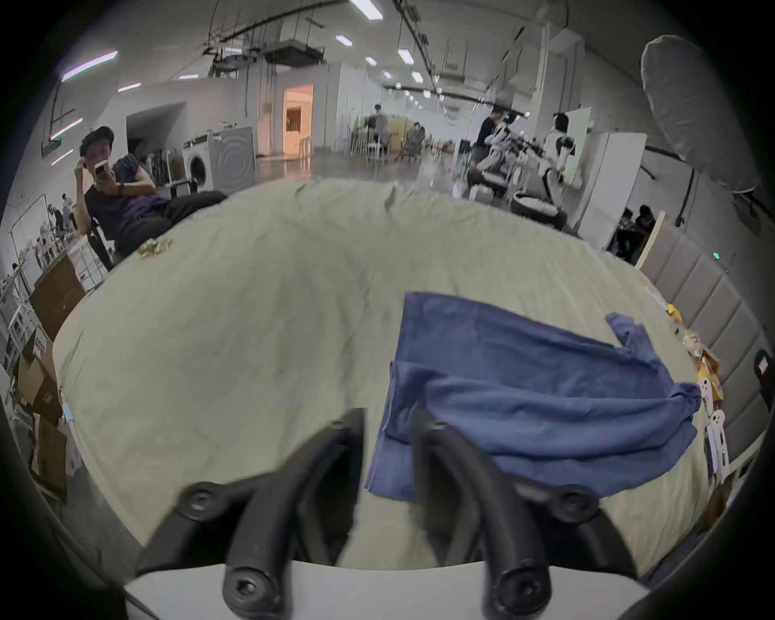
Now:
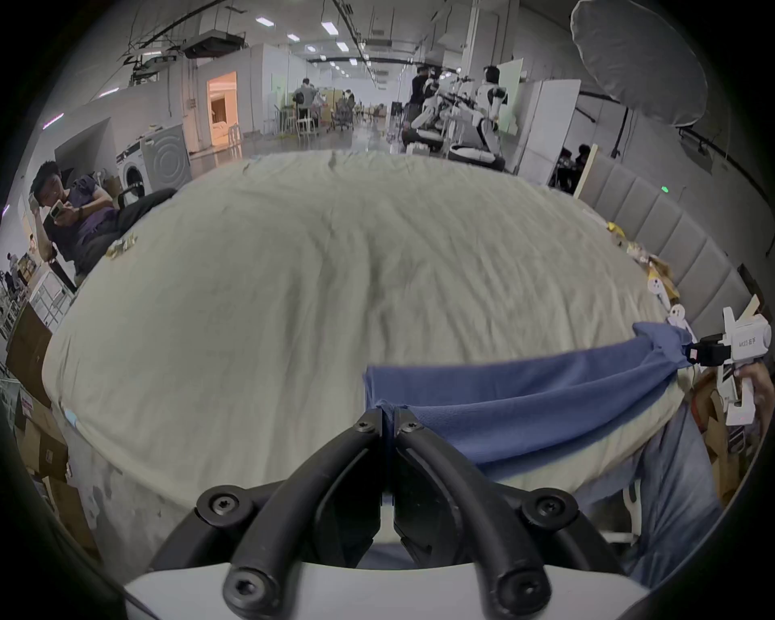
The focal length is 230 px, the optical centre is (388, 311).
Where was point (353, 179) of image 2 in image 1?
[407, 226]
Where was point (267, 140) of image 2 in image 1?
[336, 158]
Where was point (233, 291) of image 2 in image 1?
[239, 352]
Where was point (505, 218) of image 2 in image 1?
[567, 300]
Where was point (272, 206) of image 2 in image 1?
[310, 247]
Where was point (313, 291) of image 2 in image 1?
[322, 382]
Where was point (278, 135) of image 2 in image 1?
[347, 155]
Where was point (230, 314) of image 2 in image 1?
[229, 381]
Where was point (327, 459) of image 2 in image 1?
on the gripper
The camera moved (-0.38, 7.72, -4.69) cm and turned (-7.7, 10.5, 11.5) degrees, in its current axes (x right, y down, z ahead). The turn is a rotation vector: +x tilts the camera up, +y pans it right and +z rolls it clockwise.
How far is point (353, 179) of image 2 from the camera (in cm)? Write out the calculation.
In image 1: (407, 226)
Lens distortion: too large to triangulate
Estimated depth: about 51.4 cm
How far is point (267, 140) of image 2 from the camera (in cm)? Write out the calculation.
In image 1: (336, 158)
Lens distortion: too large to triangulate
Estimated depth: about 385.2 cm
